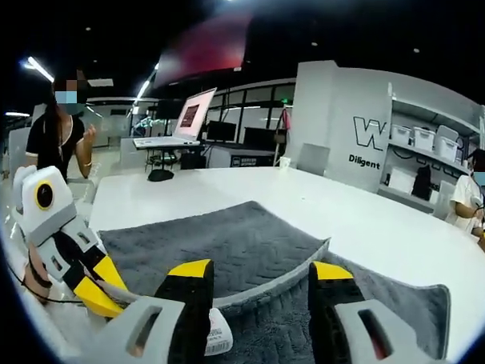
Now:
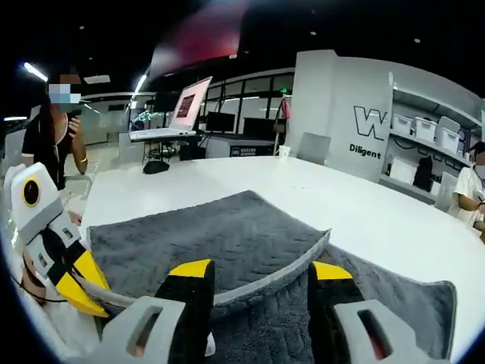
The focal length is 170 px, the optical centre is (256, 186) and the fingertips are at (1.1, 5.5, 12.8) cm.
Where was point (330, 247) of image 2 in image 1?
[329, 255]
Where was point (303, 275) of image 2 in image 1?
[304, 279]
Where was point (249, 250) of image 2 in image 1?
[254, 256]
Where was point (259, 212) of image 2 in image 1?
[262, 221]
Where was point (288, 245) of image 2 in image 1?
[290, 252]
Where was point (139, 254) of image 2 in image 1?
[150, 258]
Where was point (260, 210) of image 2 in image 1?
[263, 219]
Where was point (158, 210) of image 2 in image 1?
[166, 218]
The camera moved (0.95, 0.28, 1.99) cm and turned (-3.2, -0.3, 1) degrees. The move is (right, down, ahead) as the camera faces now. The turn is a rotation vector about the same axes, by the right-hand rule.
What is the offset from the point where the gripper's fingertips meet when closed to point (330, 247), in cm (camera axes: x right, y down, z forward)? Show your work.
In image 1: (329, 255)
Lens distortion: too large to triangulate
Depth by eye ~ 24.2 cm
Right of the camera ~ 11.8 cm
Down from the camera ~ 9.8 cm
From the fingertips = (right, down, depth) - fingertips = (11.8, 9.8, 24.2) - (1.1, 5.5, 12.8) = (10.7, 4.3, 11.4) cm
Is that point where the fingertips would close? no
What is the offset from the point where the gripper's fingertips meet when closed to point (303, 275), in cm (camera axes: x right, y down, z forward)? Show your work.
In image 1: (304, 279)
Lens distortion: too large to triangulate
Depth by eye ~ 18.4 cm
Right of the camera ~ 5.9 cm
Down from the camera ~ 11.1 cm
From the fingertips = (right, down, depth) - fingertips = (5.9, 11.1, 18.4) - (1.1, 5.5, 12.8) = (4.8, 5.6, 5.6) cm
Is that point where the fingertips would close? no
